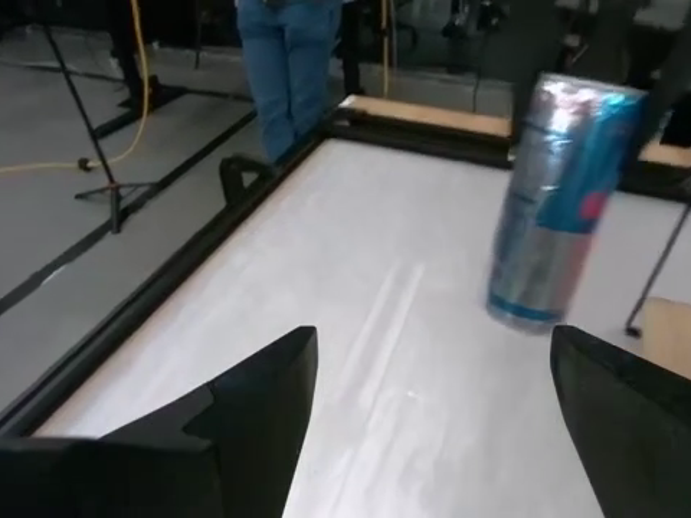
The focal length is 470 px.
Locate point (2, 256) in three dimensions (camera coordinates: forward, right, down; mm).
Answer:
(2004, -1386, -8)

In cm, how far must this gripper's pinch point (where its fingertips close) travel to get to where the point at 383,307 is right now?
35.2

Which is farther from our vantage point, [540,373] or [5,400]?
[5,400]

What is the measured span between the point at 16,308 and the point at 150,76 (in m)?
2.058

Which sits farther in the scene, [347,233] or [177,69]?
[177,69]

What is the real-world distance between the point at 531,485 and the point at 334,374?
17.5 centimetres

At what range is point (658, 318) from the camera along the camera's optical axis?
1.210ft

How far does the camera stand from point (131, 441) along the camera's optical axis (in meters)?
0.059

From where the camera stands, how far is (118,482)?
0.140ft

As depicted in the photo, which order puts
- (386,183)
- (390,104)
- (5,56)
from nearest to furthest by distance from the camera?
(386,183), (390,104), (5,56)

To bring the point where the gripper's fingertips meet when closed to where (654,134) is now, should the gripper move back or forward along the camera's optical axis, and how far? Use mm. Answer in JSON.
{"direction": "forward", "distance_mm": 99}

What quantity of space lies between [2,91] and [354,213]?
384.0 centimetres

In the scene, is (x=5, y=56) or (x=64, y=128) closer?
(x=64, y=128)

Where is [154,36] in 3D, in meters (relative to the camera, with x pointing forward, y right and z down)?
(3.619, -1.417, -1.665)

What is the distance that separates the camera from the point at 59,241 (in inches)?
81.34

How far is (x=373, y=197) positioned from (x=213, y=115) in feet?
8.848

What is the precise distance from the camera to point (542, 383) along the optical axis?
0.381 metres

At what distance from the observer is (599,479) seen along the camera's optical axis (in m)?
0.080

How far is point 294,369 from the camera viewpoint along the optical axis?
0.287 feet

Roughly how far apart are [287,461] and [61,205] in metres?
2.576

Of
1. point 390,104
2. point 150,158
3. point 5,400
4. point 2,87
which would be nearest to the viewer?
point 390,104

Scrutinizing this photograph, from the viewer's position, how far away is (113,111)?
122.48 inches

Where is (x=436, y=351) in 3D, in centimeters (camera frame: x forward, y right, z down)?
(41.2, 8.3, 8.3)

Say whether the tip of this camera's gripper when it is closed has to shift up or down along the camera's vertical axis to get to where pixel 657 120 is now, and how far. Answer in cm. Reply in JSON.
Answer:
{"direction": "up", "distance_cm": 8.5}

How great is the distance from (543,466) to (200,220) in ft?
6.544

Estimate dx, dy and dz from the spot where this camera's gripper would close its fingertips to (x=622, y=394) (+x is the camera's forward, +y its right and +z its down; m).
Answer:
(-0.035, 0.026, 0.002)

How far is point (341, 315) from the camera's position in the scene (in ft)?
1.484
